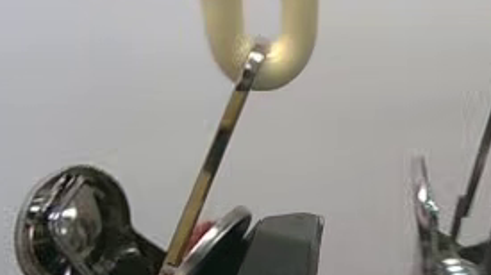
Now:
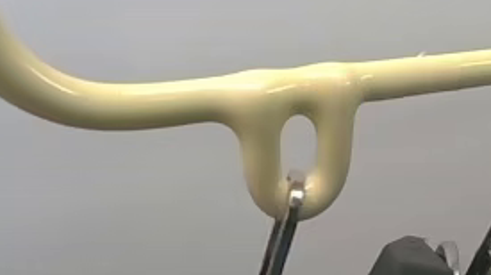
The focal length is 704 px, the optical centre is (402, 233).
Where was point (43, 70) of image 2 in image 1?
moved
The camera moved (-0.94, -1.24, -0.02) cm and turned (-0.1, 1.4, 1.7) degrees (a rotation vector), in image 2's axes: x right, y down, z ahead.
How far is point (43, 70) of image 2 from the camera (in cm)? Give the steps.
In image 1: it moved, so can't triangulate
Estimated depth: about 8.6 cm
